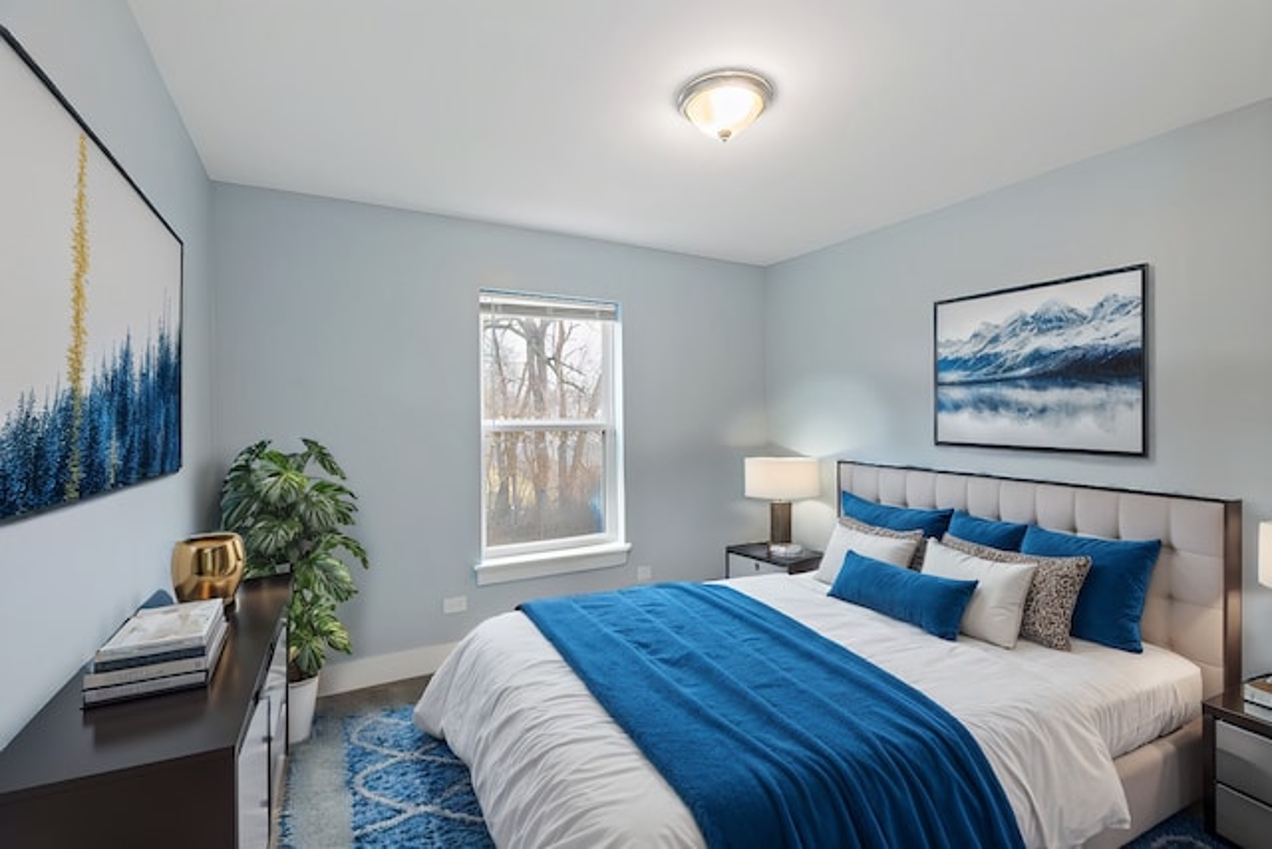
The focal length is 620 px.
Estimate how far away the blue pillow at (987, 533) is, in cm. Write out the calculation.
Endpoints: (949, 524), (1023, 539)
Actual span ≈ 34.9 cm
Span in the image = √((1023 − 949)² + (539 − 524)²) = 76 px
Distance from the camera = focal length × actual span ÷ span in the image = 620 × 34.9 ÷ 76 = 284.7 cm
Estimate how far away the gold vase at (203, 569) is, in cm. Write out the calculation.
Endpoints: (225, 531), (225, 607)
Actual span ≈ 23.4 cm
Span in the image = 607 − 531 = 76 px
Distance from the camera = focal length × actual span ÷ span in the image = 620 × 23.4 ÷ 76 = 190.9 cm
